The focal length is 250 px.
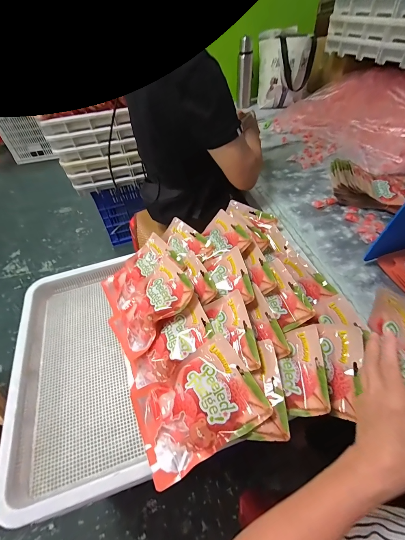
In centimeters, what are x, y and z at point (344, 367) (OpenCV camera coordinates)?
(24.7, 17.0, 43.0)

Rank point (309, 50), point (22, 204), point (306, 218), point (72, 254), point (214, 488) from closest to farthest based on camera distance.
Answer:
point (306, 218) → point (214, 488) → point (309, 50) → point (72, 254) → point (22, 204)

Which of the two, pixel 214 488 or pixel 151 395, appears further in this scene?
pixel 214 488

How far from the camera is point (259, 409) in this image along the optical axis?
395 mm

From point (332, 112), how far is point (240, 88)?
0.475 metres

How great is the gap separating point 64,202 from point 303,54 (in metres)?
1.797

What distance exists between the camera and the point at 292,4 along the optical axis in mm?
1057

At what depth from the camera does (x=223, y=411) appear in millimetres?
405

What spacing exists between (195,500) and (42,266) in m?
1.468

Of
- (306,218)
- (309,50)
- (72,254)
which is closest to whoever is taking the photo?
(306,218)

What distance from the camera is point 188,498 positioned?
0.822 m

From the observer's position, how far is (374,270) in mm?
580

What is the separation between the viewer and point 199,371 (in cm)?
44.4

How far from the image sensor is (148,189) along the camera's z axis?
823 millimetres

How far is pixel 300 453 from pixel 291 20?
1.730 m

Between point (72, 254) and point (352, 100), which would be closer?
point (352, 100)

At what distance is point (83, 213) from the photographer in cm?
185.8

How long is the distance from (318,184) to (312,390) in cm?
67.2

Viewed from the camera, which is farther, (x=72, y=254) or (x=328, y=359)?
(x=72, y=254)

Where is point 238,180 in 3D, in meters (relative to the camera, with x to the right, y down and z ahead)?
(0.102, -0.256, 0.703)

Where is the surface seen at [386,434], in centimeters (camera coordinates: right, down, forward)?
(19.4, 17.3, 26.1)

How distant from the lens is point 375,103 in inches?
42.26

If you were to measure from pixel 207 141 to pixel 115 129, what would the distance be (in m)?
0.681
